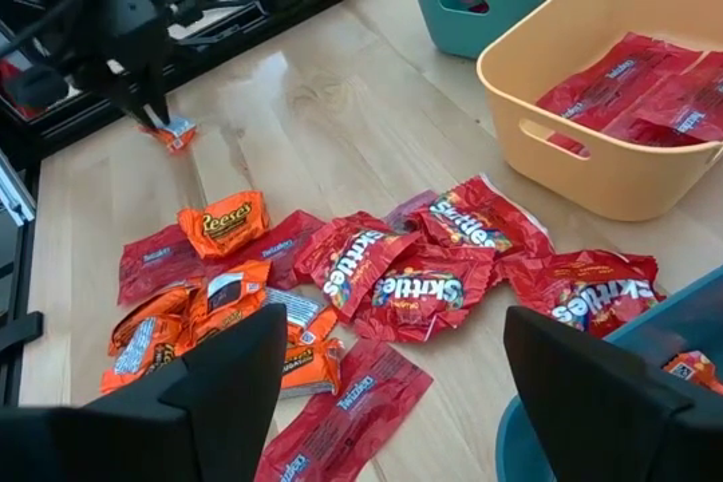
1. Turn the image a quarter turn counterclockwise. Which of the red packet near <346, 423> or the candy near <431, 287> would then be further left?
the candy
2. If a scanner read this picture from top to bottom, which of the red packet near <346, 423> or the candy near <431, 287> would get scanned last?
the red packet
